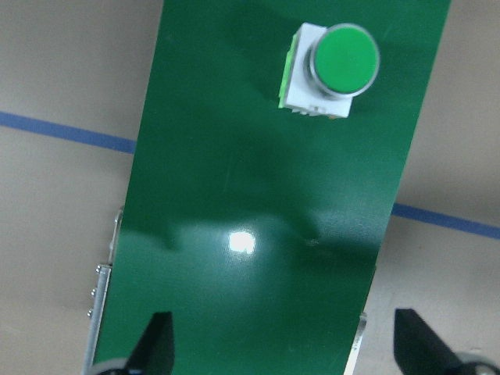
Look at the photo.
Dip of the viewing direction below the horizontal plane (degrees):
81 deg
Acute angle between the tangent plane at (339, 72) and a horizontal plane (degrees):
4 deg
